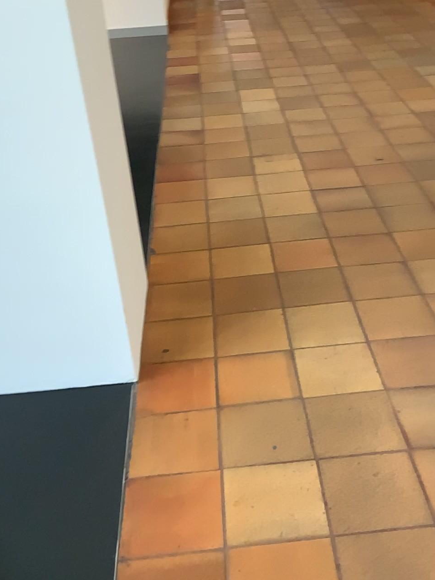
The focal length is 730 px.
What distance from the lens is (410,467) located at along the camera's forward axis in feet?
6.16

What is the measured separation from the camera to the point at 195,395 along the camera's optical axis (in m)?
2.22

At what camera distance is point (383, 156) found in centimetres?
374

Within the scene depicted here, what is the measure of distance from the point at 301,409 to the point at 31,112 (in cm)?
110

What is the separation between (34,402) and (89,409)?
17cm

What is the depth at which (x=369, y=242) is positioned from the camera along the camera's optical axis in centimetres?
295

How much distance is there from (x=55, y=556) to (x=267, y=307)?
1.16 meters

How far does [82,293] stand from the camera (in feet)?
6.80

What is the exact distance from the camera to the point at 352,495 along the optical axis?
1.82 metres

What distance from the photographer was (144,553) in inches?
68.4

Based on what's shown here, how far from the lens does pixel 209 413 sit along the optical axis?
2142 mm

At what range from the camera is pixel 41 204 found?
1926 mm

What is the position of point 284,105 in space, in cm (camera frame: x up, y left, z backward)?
(117, -42, -455)

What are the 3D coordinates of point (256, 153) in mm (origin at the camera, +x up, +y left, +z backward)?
(737, -212, -3889)

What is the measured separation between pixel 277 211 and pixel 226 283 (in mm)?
644

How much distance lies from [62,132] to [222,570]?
1125 mm

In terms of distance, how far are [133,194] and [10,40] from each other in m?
1.79

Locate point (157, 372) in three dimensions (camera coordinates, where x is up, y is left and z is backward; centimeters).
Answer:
(-26, 19, -233)
